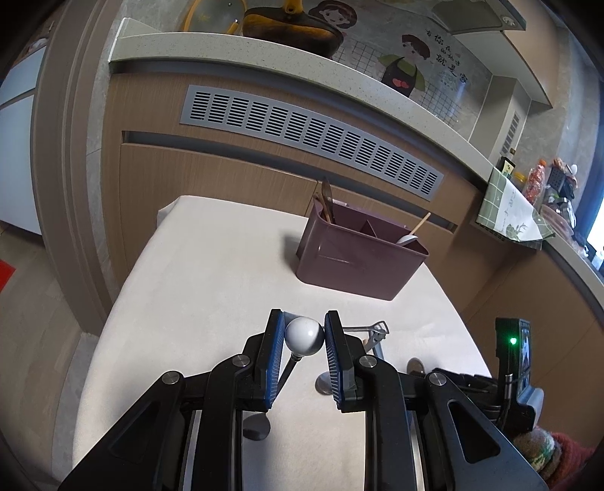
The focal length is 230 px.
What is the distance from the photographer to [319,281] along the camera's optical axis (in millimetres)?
340

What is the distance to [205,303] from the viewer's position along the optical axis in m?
0.252

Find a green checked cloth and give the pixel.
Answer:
(506,208)

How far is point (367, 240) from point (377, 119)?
275 millimetres

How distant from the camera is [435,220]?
559 millimetres

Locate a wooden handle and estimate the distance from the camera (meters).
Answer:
(422, 222), 0.374 meters

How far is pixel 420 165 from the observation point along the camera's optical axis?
1.489 feet

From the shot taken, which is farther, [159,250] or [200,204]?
[200,204]

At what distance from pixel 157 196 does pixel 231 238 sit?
23.4 centimetres

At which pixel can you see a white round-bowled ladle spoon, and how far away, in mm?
(304, 335), 110 mm

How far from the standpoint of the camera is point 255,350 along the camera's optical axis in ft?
0.289

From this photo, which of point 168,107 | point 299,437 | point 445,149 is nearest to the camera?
point 299,437

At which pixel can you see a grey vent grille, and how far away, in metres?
(310, 140), 0.406 metres

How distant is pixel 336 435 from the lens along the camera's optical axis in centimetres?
17.3

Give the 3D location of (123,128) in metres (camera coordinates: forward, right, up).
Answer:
(0.318, -0.373, 0.263)

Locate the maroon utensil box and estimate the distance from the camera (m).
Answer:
[359, 257], 0.315 m

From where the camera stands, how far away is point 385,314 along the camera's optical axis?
344 millimetres

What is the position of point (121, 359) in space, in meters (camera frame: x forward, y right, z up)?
(0.155, -0.174, -0.100)

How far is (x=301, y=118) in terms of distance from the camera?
1.238 feet

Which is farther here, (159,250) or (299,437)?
(159,250)

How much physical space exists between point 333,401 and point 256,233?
11.62 inches

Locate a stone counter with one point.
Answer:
(264, 53)

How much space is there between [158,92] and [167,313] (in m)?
0.403
